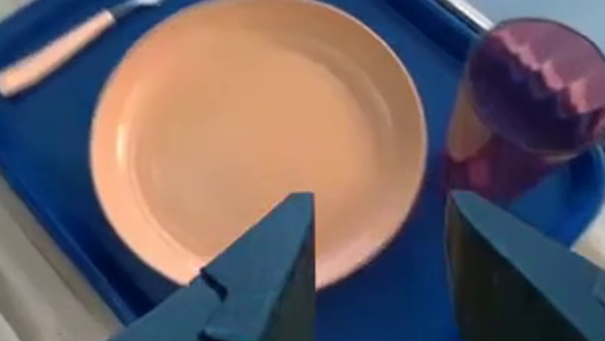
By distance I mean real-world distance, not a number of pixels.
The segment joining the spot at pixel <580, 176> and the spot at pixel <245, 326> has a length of 0.485m.
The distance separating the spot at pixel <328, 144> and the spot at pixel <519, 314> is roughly 0.433m.
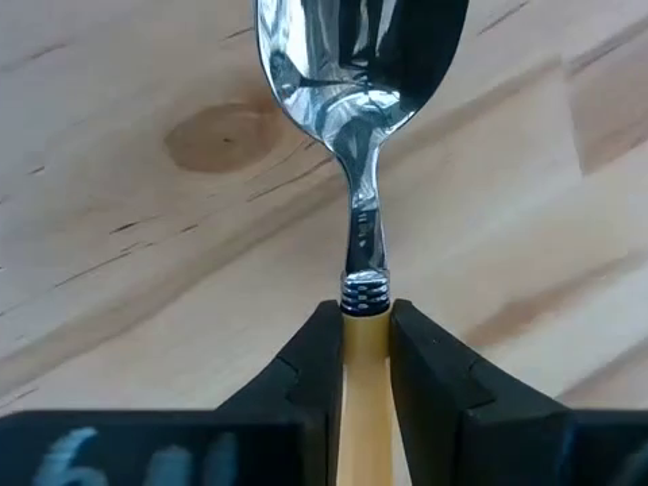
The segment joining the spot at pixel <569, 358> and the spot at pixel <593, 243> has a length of 0.050m.
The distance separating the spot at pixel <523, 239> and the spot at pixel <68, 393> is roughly 0.153m.
